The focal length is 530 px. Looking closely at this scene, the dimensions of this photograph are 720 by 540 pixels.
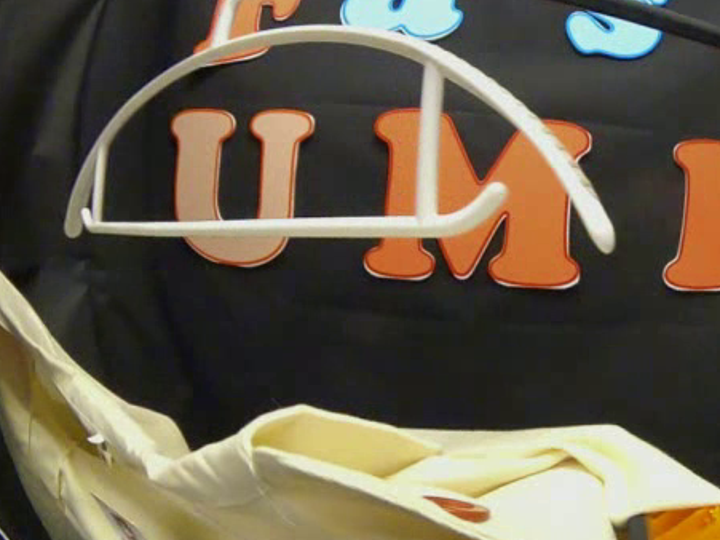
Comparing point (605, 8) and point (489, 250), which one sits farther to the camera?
point (489, 250)

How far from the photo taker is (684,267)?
0.817 m

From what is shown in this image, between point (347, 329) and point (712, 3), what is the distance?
3.430 feet

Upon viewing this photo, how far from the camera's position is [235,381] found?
3.142 ft

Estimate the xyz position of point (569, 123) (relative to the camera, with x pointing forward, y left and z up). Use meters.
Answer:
(0.840, -0.369, 0.305)

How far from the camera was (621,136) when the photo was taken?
2.703ft

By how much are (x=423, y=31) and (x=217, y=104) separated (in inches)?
17.36

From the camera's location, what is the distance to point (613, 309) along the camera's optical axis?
83.2cm

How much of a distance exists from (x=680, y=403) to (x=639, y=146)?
22.62 inches

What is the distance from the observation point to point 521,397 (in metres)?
0.853

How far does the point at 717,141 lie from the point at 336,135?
74.9 cm

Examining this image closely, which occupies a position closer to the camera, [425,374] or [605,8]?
[605,8]

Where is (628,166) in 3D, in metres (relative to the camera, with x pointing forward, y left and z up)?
(0.826, -0.485, 0.217)

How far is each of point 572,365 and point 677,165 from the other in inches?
18.98

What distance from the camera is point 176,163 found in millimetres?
998

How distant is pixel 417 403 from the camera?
34.84 inches

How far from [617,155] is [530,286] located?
323 millimetres

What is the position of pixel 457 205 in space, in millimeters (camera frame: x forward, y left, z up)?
(877, -169, 127)

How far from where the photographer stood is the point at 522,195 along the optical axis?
85.8 cm

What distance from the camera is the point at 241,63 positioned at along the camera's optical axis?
3.122 ft
